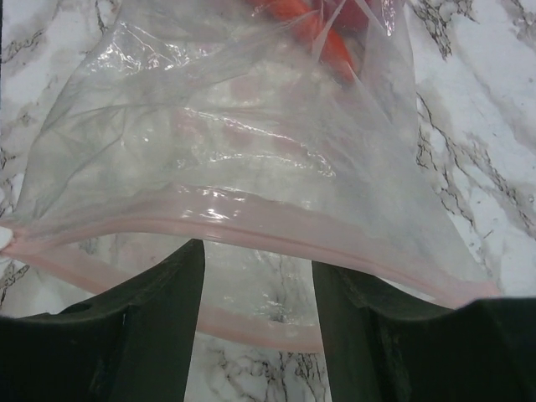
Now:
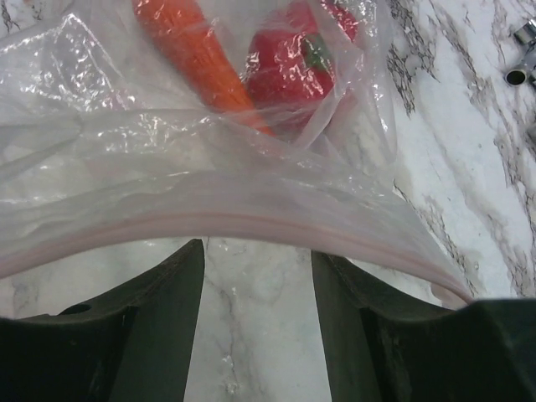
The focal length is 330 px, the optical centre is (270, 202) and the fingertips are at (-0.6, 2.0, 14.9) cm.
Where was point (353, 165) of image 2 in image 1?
[387, 109]
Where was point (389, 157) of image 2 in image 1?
[425, 98]
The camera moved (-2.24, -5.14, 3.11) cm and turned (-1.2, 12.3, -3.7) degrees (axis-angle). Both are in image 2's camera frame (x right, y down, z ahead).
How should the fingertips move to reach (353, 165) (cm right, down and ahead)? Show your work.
In image 1: (387, 109)
Lens distortion: small
Corrected for the turn = (387, 109) rotated by (1.2, -12.3, 3.7) degrees = (318, 112)
Shift in y = 112 - 165 = -53 px
Pixels from centre = 112 - 202 = -90 px
Depth = (focal length * move down - pixels from centre * move ahead) / shift = (330 * (-5.14) - (-90) * 3.11) / (-53) = (-1696.2 - (-279.9)) / (-53) = -1416.3 / (-53) = 26.7 cm
Right of the camera = (x - centre x) * depth / focal length = (353 - 270) * 26.7 / 330 = 6.7 cm
Down from the camera = (y - centre y) * depth / focal length = (165 - 202) * 26.7 / 330 = -3.0 cm
From the fingertips = (right, down, depth) - fingertips = (6.7, -3.0, 26.7) - (-0.6, 2.0, 14.9) = (7.3, -5.0, 11.8) cm
Between the fingers? no
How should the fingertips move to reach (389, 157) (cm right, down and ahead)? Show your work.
In image 1: (425, 98)
Lens distortion: small
Corrected for the turn = (425, 98) rotated by (1.2, -12.3, 3.7) degrees = (352, 106)
Shift in y = 106 - 157 = -51 px
Pixels from centre = 106 - 202 = -96 px
Depth = (focal length * move down - pixels from centre * move ahead) / shift = (330 * (-5.14) - (-96) * 3.11) / (-51) = (-1696.2 - (-298.56)) / (-51) = -1397.64 / (-51) = 27.4 cm
Right of the camera = (x - centre x) * depth / focal length = (389 - 270) * 27.4 / 330 = 9.9 cm
Down from the camera = (y - centre y) * depth / focal length = (157 - 202) * 27.4 / 330 = -3.7 cm
From the fingertips = (right, down, depth) - fingertips = (9.9, -3.7, 27.4) - (-0.6, 2.0, 14.9) = (10.5, -5.7, 12.5) cm
Between the fingers? no
